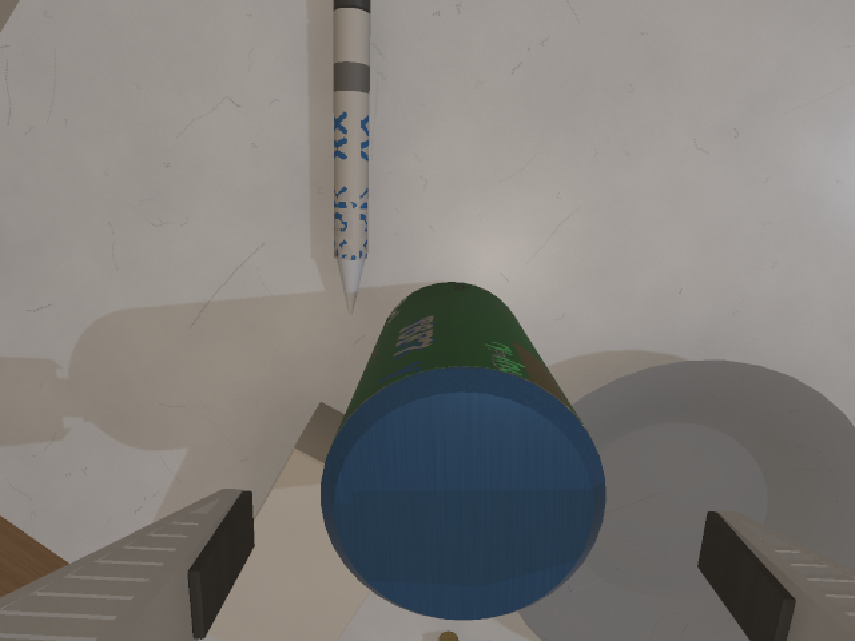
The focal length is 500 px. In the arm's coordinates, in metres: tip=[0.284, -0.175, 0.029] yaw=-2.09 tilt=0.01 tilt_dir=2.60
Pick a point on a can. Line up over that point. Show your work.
Can: at (461, 464)
Going straight down, the gripper lands at: (473, 500)
Offset right in the image ≈ -0.003 m
Offset up in the image ≈ 0.009 m
Image right, in the arm's axes = (cos(yaw), sin(yaw)) = (cos(-2.09), sin(-2.09)) = (-0.496, -0.868)
Image up, in the arm's axes = (-sin(yaw), cos(yaw)) = (0.868, -0.496)
Move = offset right × image right + offset up × image up = -0.003 × (-0.496, -0.868) + 0.009 × (0.868, -0.496) = (0.009, -0.002) m
New position = tip + move = (0.284, -0.175) + (0.009, -0.002) = (0.293, -0.177) m
Length of the move = √(0.009² + (-0.002)²) = 0.009 m
Lined up to begin with (within 0.02 m)? 0.009 < 0.02, so yes
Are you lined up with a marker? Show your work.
Marker: at (352, 140)
Going straight down, the gripper lands at: (473, 500)
Offset right in the image ≈ -0.046 m
Offset up in the image ≈ 0.086 m
Image right, in the arm's axes = (cos(yaw), sin(yaw)) = (cos(-2.09), sin(-2.09)) = (-0.496, -0.868)
Image up, in the arm's axes = (-sin(yaw), cos(yaw)) = (0.868, -0.496)
Move = offset right × image right + offset up × image up = -0.046 × (-0.496, -0.868) + 0.086 × (0.868, -0.496) = (0.097, -0.003) m
New position = tip + move = (0.284, -0.175) + (0.097, -0.003) = (0.381, -0.178) m
Length of the move = √(0.097² + (-0.003)²) = 0.097 m
Lined up (within 0.02 m)? 0.097 ≥ 0.02, so no
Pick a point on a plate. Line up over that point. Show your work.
Plate: at (688, 470)
Going straight down, the gripper lands at: (473, 500)
Offset right in the image ≈ 0.113 m
Offset up in the image ≈ -0.057 m (as if seen from straight overhead; perspective puts the point's pixel above the landing spot)
Image right, in the arm's axes = (cos(yaw), sin(yaw)) = (cos(-2.09), sin(-2.09)) = (-0.496, -0.868)
Image up, in the arm's axes = (-sin(yaw), cos(yaw)) = (0.868, -0.496)
Move = offset right × image right + offset up × image up = 0.113 × (-0.496, -0.868) + (-0.057) × (0.868, -0.496) = (-0.106, -0.070) m
New position = tip + move = (0.284, -0.175) + (-0.106, -0.070) = (0.178, -0.245) m
Length of the move = √((-0.106)² + (-0.070)²) = 0.127 m
Lined up to begin with (within 0.02 m)? 0.127 ≥ 0.02, so no
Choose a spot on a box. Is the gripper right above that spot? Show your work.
Box: at (294, 556)
Going straight down, the gripper lands at: (473, 500)
Offset right in the image ≈ -0.064 m
Offset up in the image ≈ -0.079 m
Image right, in the arm's axes = (cos(yaw), sin(yaw)) = (cos(-2.09), sin(-2.09)) = (-0.496, -0.868)
Image up, in the arm's axes = (-sin(yaw), cos(yaw)) = (0.868, -0.496)
Move = offset right × image right + offset up × image up = -0.064 × (-0.496, -0.868) + (-0.079) × (0.868, -0.496) = (-0.037, 0.095) m
New position = tip + move = (0.284, -0.175) + (-0.037, 0.095) = (0.247, -0.080) m
Length of the move = √((-0.037)² + 0.095²) = 0.102 m
Lined up (within 0.02 m)? 0.102 ≥ 0.02, so no
